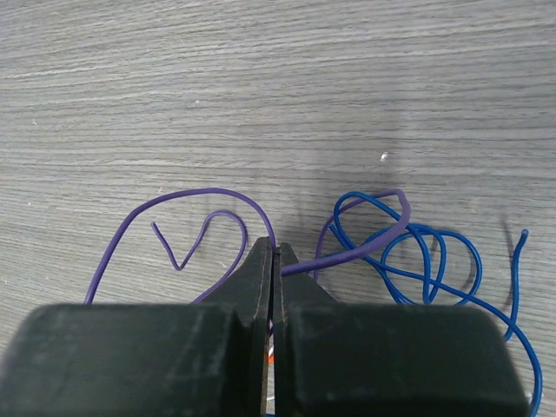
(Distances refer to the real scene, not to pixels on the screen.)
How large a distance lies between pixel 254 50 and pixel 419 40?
2.75 inches

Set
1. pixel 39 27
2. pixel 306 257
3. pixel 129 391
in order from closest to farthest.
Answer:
pixel 129 391
pixel 306 257
pixel 39 27

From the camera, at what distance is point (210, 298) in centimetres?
8.6

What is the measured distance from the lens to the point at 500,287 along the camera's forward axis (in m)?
0.127

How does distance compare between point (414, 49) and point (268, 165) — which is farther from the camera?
point (268, 165)

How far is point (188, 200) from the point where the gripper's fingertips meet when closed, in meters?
0.055

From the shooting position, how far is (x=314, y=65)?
0.145m

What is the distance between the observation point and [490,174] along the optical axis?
125 mm

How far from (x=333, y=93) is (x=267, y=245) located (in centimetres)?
6.9

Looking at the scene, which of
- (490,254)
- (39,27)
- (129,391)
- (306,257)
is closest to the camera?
(129,391)

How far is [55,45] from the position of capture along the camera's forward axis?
0.196 m

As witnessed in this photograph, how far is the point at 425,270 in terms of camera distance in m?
0.133

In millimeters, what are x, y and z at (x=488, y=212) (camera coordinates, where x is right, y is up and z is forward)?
(79, -2, 127)

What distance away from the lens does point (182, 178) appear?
17.3 centimetres

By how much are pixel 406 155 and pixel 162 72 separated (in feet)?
0.410

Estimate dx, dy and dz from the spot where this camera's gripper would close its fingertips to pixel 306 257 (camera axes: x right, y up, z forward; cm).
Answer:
(1.5, -0.4, 0.5)

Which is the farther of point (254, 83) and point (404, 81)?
point (254, 83)

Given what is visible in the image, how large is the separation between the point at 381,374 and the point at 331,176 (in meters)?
0.120

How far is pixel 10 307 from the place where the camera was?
0.771 feet

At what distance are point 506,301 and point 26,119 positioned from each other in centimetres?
27.3

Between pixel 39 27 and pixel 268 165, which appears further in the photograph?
pixel 39 27

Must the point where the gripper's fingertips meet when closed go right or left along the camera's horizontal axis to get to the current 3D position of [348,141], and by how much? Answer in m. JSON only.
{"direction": "right", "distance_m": 0.032}

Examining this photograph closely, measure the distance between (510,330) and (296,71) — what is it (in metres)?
0.134

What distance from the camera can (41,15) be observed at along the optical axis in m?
0.198

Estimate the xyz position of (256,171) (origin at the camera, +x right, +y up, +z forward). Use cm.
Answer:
(-1.1, 1.7, 15.9)

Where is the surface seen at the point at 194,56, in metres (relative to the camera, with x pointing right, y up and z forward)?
(-0.041, 0.074, 0.165)

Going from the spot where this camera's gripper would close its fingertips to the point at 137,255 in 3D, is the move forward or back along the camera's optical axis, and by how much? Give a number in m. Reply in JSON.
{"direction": "forward", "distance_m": 0.040}
